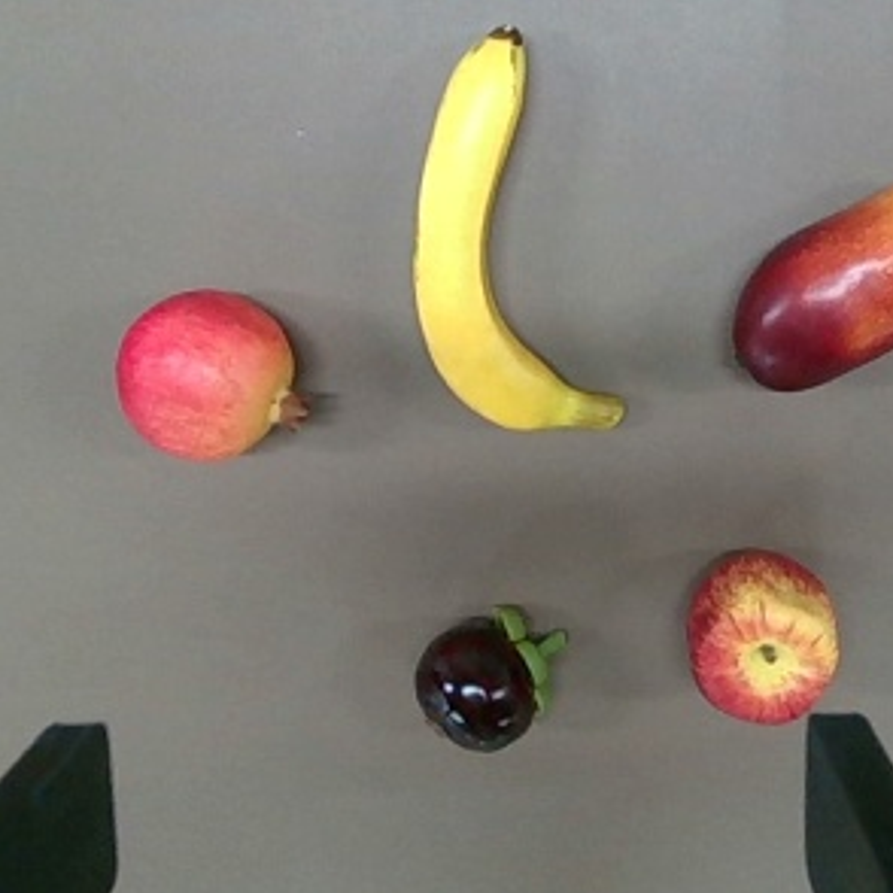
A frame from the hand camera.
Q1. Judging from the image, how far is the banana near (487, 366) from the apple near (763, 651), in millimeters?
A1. 177

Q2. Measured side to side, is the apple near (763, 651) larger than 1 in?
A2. Yes

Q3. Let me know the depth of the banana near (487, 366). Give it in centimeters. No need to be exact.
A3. 54

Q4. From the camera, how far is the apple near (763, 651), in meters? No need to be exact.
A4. 0.52

